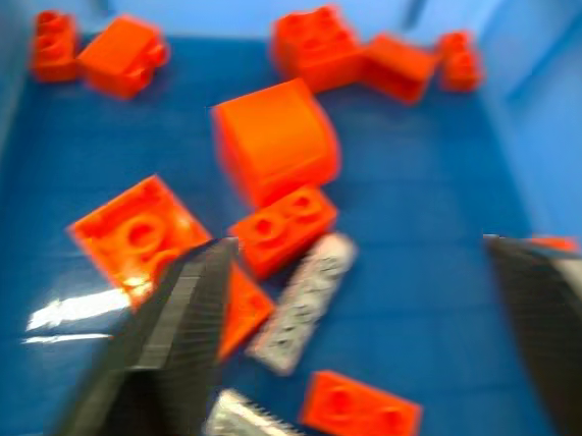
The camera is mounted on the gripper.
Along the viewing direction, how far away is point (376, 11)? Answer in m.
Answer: ~0.201 metres
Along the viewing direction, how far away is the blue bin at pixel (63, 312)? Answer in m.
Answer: ~0.138 metres
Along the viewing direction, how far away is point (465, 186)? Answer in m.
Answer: ~0.183 metres
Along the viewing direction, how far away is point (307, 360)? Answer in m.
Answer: ~0.139 metres
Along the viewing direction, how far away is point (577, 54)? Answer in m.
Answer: ~0.157 metres
